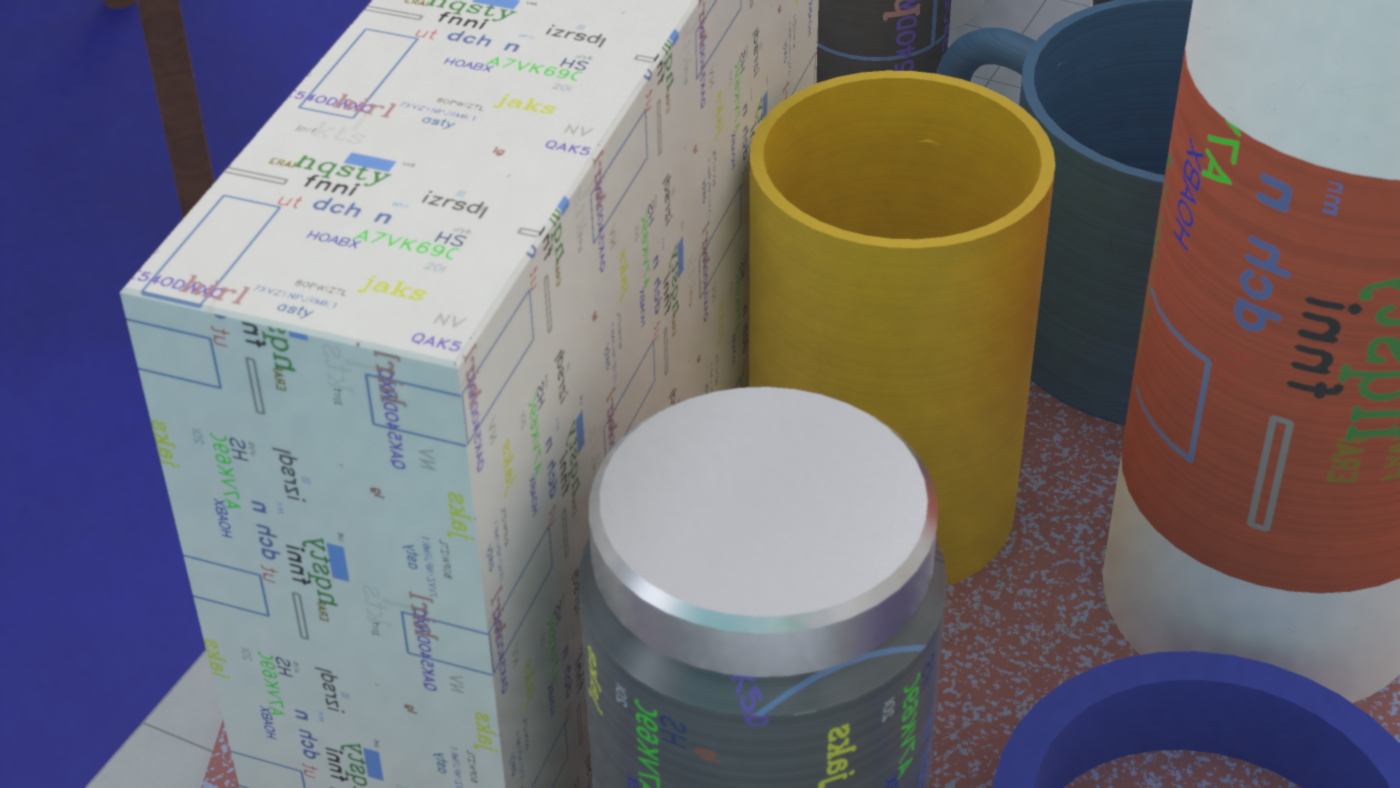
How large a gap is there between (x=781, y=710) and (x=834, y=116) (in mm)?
181

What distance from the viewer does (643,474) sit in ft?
1.287

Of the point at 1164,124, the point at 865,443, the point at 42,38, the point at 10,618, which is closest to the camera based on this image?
the point at 865,443

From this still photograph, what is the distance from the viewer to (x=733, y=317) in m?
0.510

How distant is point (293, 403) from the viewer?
0.368 meters

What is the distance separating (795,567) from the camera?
37.5 centimetres

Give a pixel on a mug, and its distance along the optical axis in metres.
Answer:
(907, 300), 0.469 metres

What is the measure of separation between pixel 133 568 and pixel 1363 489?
1058 mm

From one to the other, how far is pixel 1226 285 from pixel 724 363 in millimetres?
125

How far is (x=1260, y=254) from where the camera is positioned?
1.395ft

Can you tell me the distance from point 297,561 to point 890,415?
0.498ft

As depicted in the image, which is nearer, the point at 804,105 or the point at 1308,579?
the point at 1308,579

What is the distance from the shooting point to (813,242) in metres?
0.467

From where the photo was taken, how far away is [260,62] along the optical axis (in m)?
1.819

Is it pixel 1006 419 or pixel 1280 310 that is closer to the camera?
pixel 1280 310

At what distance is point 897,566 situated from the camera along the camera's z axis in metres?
0.375

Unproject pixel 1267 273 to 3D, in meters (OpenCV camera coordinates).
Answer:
(0.111, -0.023, 0.427)

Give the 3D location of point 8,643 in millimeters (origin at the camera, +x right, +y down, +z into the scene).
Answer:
(-423, 153, 1338)
